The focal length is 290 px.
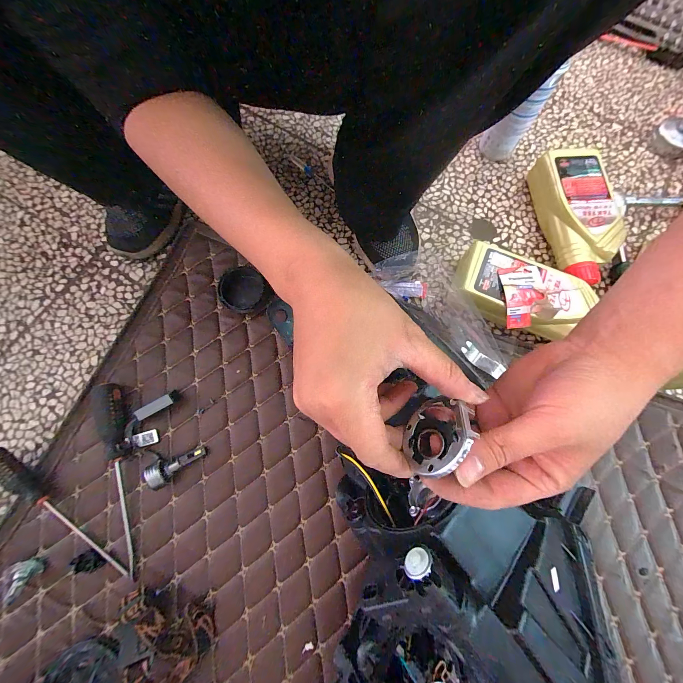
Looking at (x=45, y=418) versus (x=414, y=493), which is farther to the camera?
(x=45, y=418)

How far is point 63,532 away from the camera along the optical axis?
0.39 m

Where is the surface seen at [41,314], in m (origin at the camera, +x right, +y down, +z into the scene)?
(-0.482, -0.043, 0.474)

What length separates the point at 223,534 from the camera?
0.39 metres

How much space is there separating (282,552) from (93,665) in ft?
0.77

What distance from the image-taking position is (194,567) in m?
0.38

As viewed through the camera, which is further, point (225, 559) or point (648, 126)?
point (648, 126)

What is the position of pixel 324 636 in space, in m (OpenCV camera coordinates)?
(-0.021, 0.363, 0.363)

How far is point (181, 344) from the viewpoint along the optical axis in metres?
0.46

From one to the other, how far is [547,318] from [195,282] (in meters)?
0.53

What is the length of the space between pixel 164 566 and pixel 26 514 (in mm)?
197

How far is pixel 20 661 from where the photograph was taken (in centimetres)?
34.8

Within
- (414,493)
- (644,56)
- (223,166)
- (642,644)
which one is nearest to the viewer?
(223,166)

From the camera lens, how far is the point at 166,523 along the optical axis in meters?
0.39

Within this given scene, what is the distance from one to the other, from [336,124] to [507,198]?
0.36 meters

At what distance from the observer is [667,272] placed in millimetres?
168

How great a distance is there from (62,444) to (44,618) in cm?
20.3

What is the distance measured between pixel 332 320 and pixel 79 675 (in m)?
0.52

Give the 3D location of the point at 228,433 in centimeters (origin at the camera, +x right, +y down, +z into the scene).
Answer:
(-16.2, 13.3, 42.4)

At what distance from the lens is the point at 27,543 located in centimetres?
38.2

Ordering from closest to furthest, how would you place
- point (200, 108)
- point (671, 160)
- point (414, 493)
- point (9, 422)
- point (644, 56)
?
point (200, 108) → point (414, 493) → point (9, 422) → point (671, 160) → point (644, 56)

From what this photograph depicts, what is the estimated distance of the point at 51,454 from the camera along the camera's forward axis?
410mm
